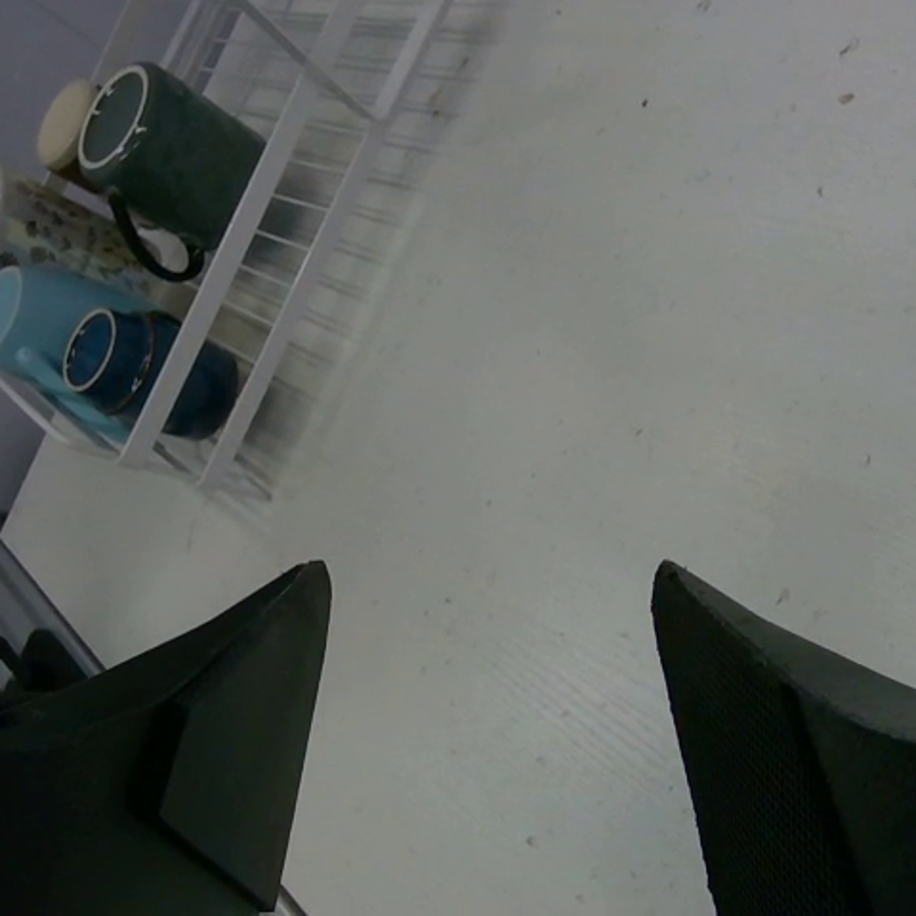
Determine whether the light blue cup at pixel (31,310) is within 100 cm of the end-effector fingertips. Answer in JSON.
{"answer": true}
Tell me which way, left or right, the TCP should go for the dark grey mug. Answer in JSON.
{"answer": "left"}
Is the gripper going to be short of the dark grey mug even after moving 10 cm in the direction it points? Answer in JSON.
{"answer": true}
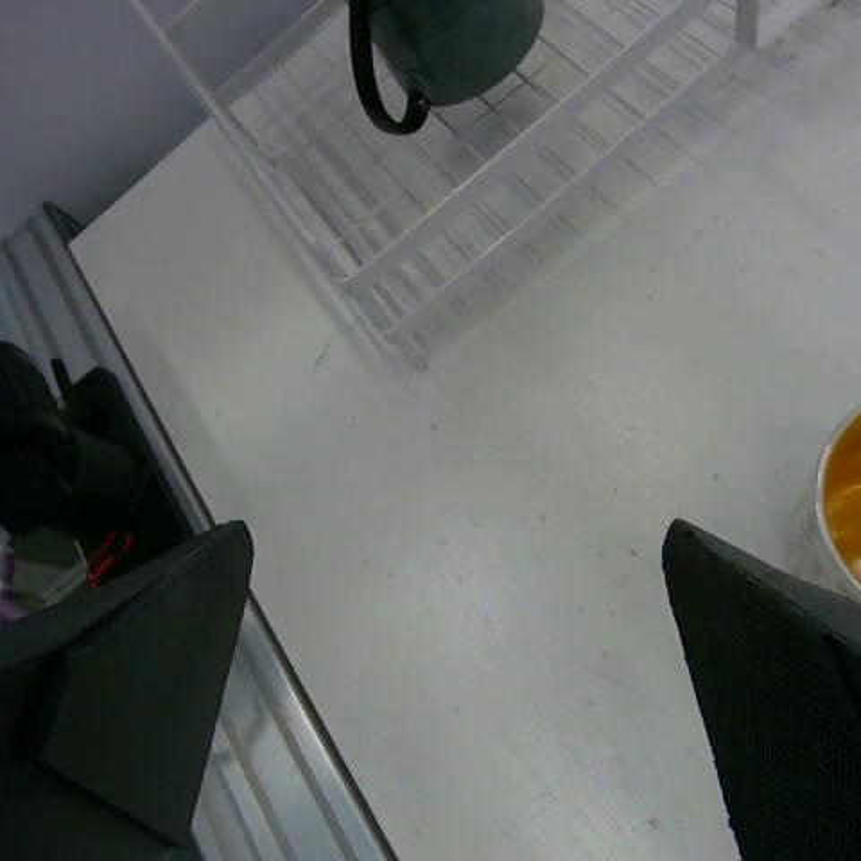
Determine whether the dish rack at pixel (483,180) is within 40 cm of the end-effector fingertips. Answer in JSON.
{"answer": true}
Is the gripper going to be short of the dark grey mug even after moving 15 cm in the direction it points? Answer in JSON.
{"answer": true}
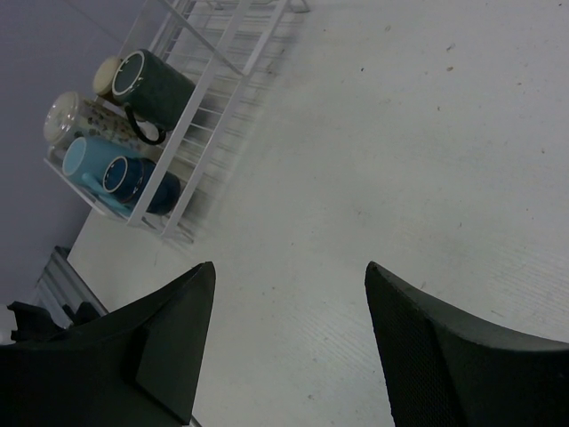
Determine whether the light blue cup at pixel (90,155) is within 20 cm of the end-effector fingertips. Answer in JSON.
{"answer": false}
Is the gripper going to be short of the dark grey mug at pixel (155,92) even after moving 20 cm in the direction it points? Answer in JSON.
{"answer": true}
